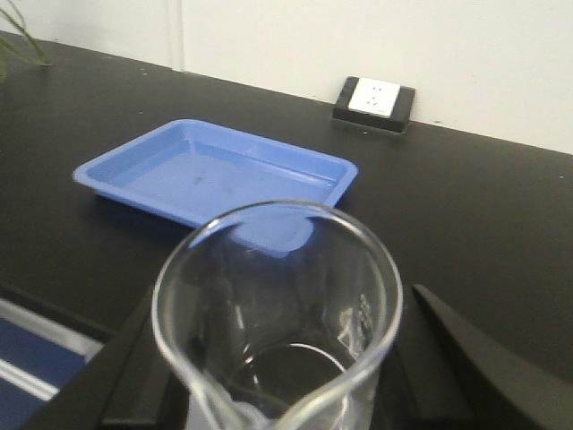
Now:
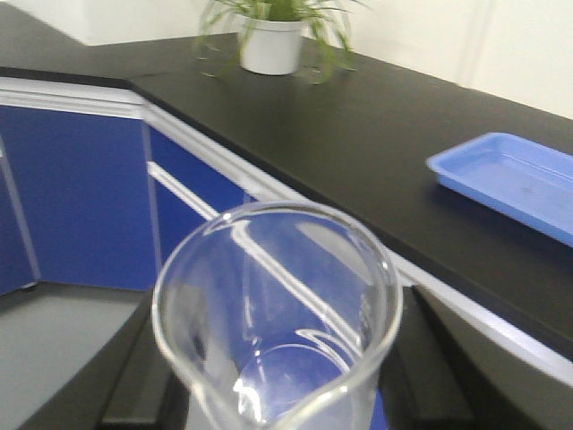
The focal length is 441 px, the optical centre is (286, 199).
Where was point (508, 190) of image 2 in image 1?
[178, 184]
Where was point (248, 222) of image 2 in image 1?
out of view
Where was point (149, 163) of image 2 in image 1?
out of view
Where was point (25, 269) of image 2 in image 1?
out of view
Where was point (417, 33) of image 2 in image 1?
[117, 16]
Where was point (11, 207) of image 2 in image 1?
out of view
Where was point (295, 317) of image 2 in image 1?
moved
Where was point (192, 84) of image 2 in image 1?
out of view
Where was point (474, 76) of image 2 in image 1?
[184, 58]
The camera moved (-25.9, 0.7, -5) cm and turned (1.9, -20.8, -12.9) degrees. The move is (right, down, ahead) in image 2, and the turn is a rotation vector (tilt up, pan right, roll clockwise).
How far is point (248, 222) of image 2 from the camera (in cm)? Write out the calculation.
Same point in image 1: out of view, so can't triangulate
Depth ~ 12.1 cm
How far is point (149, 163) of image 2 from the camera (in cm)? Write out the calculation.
Same point in image 1: out of view, so can't triangulate
Depth ~ 112.9 cm
